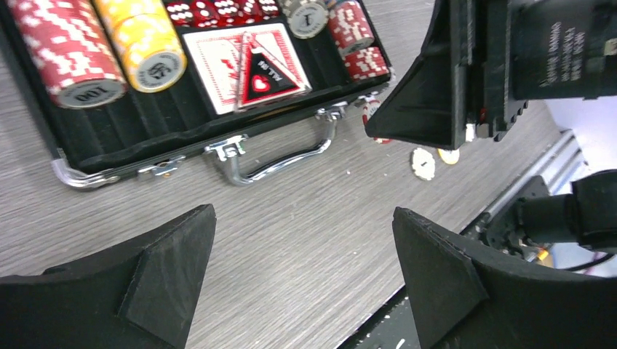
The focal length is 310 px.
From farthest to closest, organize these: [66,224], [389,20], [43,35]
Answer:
1. [389,20]
2. [66,224]
3. [43,35]

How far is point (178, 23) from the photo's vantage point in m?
0.231

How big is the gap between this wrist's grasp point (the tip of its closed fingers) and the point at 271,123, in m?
0.115

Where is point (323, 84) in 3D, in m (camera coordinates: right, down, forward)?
(0.015, -0.089, 0.308)

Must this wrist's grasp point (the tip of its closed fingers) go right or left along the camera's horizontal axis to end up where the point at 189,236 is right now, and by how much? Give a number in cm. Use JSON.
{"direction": "left", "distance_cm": 4.1}

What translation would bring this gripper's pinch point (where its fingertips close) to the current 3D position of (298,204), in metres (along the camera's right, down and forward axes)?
(-0.005, 0.008, 0.128)

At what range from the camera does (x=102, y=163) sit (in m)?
0.177

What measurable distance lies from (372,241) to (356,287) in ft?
0.154

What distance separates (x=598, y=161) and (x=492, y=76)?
0.635m

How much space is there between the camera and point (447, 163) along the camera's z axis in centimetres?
39.6

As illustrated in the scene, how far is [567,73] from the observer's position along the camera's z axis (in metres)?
0.163

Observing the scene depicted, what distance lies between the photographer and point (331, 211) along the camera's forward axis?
0.962 ft

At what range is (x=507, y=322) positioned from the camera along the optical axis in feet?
0.209

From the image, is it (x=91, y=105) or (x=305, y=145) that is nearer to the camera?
(x=91, y=105)

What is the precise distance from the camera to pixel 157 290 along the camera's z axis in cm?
9.3

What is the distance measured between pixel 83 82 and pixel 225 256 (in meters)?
0.144

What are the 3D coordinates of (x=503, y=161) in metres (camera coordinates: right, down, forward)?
(0.292, -0.020, 0.467)

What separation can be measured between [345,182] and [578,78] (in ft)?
0.621

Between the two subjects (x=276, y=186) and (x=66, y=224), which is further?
(x=276, y=186)

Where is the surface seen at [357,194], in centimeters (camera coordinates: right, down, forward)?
(4.9, 1.9, 31.4)

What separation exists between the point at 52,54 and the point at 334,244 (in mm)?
239

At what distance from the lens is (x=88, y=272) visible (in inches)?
2.75

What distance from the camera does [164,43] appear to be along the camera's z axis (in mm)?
201

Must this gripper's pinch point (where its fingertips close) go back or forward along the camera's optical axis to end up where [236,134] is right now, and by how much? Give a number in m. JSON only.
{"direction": "forward", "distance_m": 0.074}

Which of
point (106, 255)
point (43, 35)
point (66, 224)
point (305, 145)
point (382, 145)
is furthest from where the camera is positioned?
point (382, 145)

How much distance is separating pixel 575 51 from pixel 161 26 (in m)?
0.237
